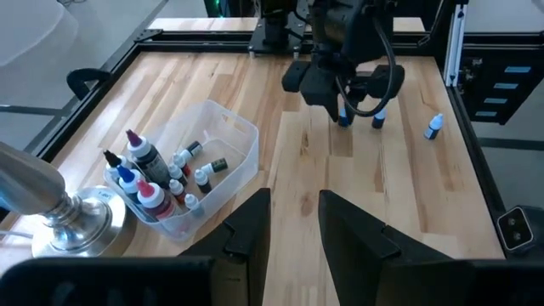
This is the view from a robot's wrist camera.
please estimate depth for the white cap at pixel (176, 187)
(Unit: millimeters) That's 398 mm.
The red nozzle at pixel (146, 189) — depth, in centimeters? It's roughly 32.5 cm from the lens.
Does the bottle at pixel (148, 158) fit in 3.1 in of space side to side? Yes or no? yes
